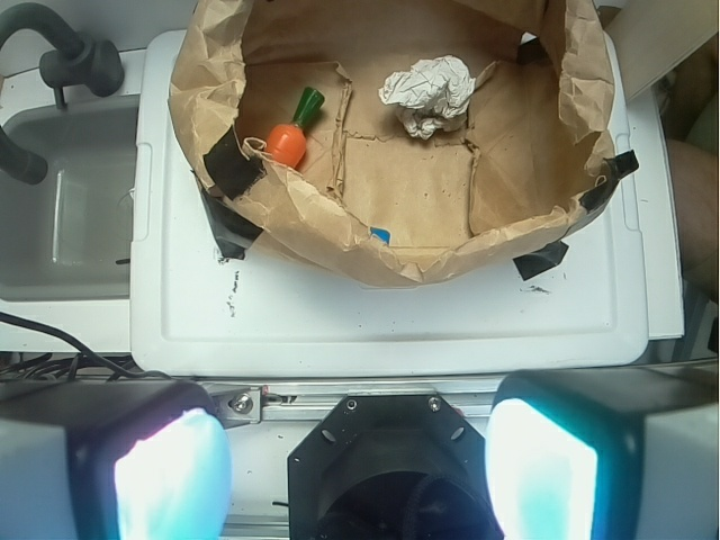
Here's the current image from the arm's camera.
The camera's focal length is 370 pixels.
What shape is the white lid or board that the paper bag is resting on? It is a rectangle with rounded corners.
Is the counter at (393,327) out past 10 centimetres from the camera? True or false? True.
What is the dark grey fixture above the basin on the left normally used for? It is a faucet, used for running water into the sink.
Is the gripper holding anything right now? No, there is nothing between the gripper's fingers.
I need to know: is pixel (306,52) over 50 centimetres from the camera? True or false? False.
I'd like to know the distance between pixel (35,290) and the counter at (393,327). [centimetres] About 31.6 centimetres.
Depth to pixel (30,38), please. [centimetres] About 30.8 centimetres.
